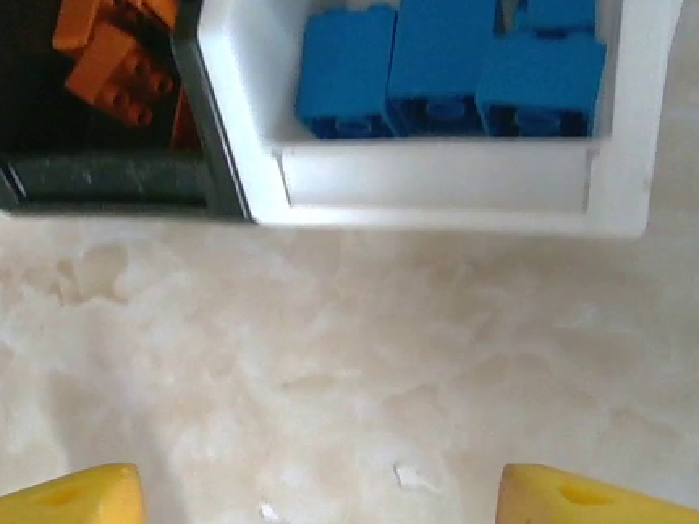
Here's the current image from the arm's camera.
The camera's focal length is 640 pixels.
Straight-line distance, the surface at (49, 52) to the surface at (497, 450): 23.7 cm.
The surface at (33, 274) sits 28.5 cm from the camera.
For the surface at (392, 16) versus the surface at (589, 510), closer to the camera is the surface at (589, 510).
The surface at (49, 52) is more remote from the camera than the surface at (628, 107) by 10.7 cm.
As the crow flies, the surface at (589, 510) to the surface at (33, 274) is 27.3 cm.
In the real scene, the surface at (628, 107) and the surface at (392, 510) are separated by 14.0 cm, point to point.
In camera coordinates, the surface at (497, 450) has a depth of 20.3 cm.
The surface at (392, 510) lies at roughly 20.9 cm from the camera.
